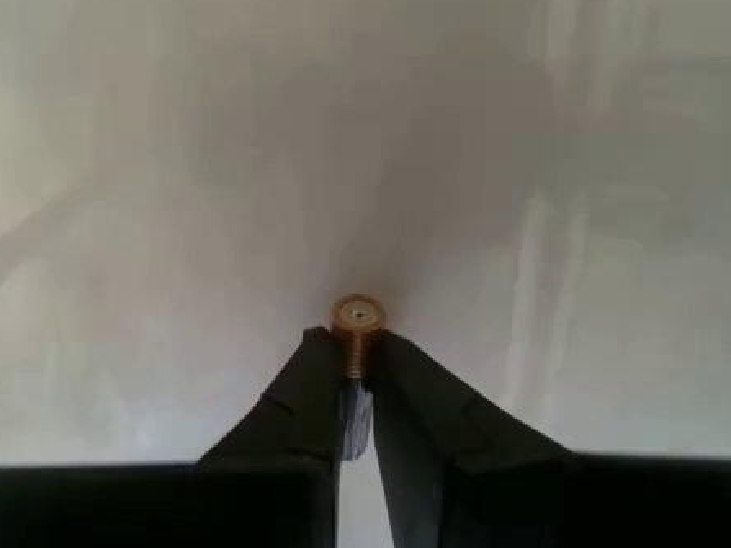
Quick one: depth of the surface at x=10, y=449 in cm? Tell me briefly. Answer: Somewhere near 15.4cm.
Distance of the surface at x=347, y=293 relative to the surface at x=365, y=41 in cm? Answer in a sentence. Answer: It's about 5.1cm.
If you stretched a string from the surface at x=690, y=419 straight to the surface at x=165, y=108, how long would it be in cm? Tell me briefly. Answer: Somewhere around 13.1cm.
